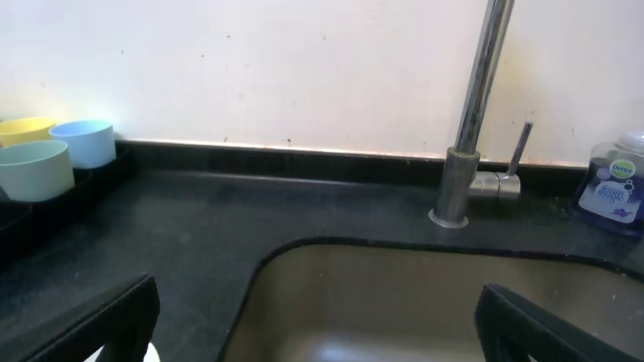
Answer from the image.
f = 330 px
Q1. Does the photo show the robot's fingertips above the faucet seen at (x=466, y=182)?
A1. No.

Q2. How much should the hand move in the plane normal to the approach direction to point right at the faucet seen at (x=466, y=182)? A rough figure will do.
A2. Move 16 centimetres right and 10 centimetres down.

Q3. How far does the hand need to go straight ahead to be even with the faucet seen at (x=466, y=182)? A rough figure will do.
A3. The faucet seen at (x=466, y=182): 26 centimetres.

